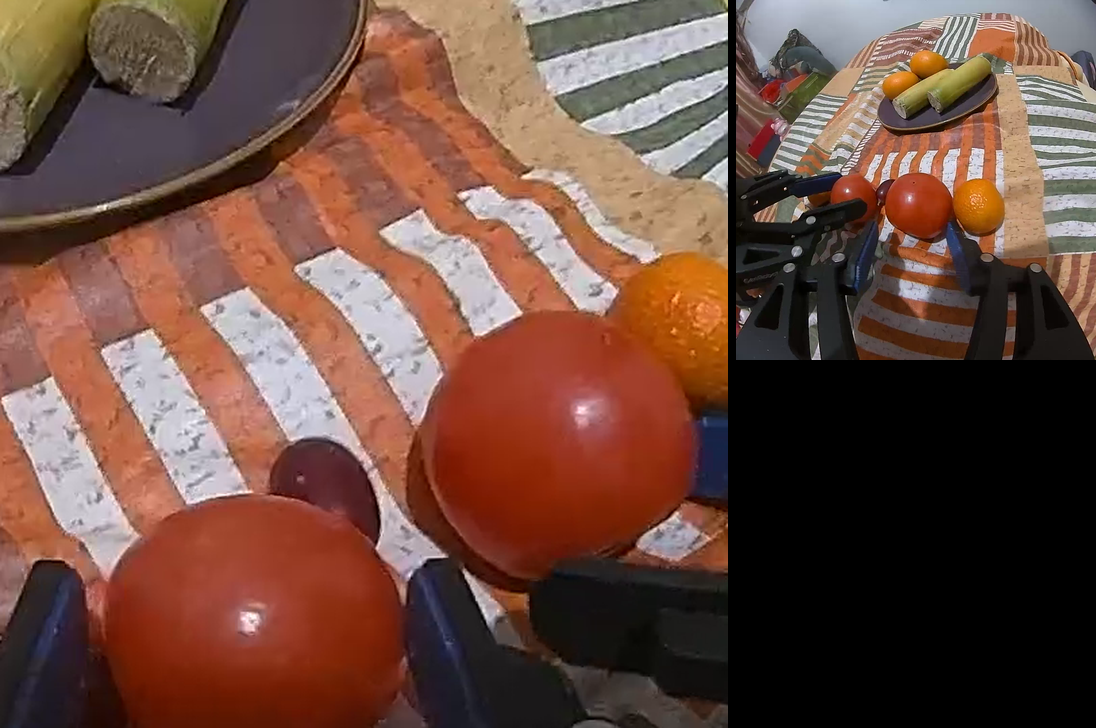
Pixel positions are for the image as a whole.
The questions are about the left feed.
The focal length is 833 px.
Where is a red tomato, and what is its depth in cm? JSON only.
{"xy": [257, 642], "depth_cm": 10.5}
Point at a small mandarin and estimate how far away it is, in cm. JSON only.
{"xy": [696, 325], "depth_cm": 15.3}
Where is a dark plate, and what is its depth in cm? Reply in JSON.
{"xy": [250, 95], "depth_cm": 22.1}
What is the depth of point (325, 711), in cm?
10.6
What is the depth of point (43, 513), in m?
0.156
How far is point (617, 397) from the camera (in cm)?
13.0
